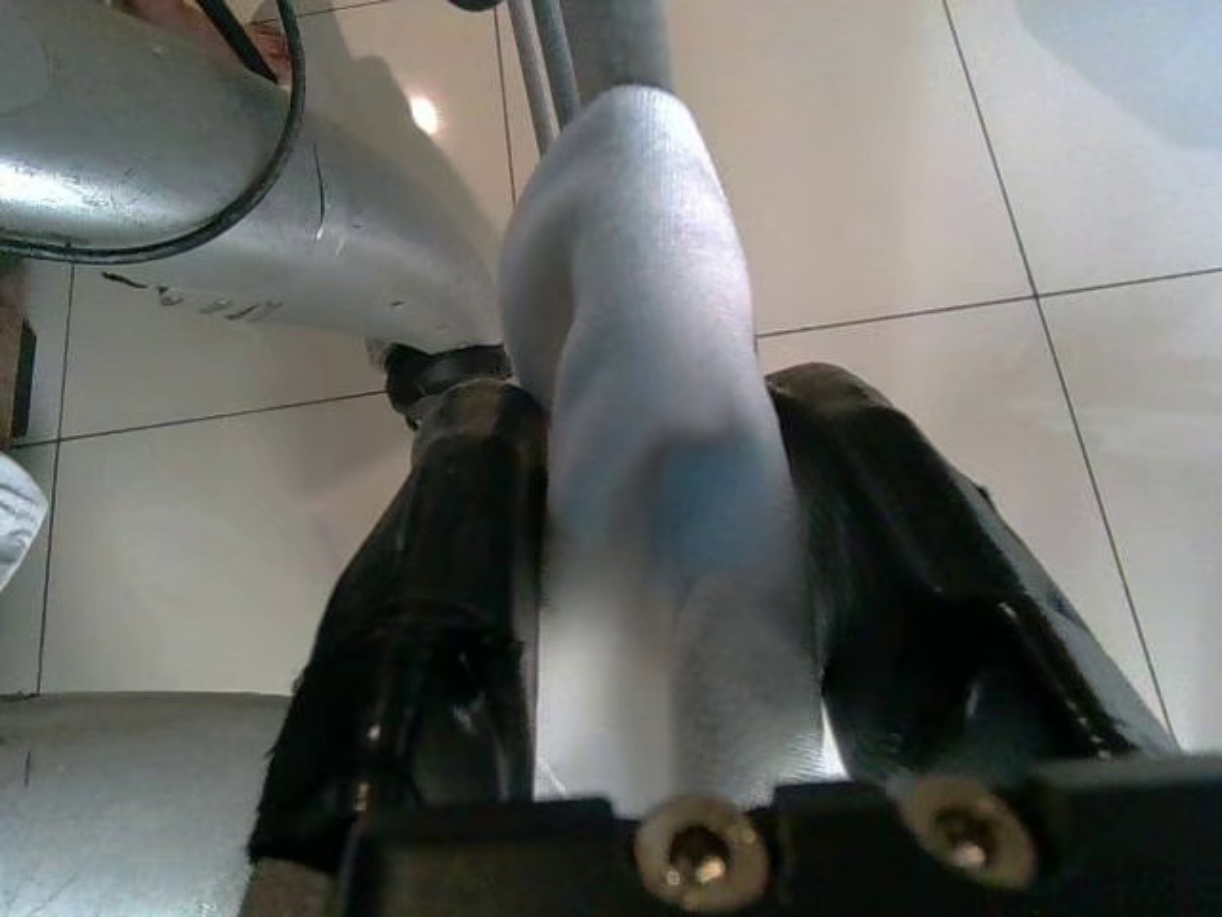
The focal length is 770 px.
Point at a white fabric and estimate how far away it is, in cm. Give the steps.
Pixel: (676, 679)
Edges: (550, 456), (778, 437)
Apparent span = √((778 - 550)² + (456 - 437)²) = 229 px
True span ≈ 2.2 cm
Distance from the camera = focal length · true span / apparent span = 770 · 2.2 / 229 = 7.4 cm
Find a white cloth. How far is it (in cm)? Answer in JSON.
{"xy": [23, 505], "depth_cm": 76.8}
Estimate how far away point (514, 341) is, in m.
0.099
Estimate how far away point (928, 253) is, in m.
0.899
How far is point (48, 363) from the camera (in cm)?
90.8
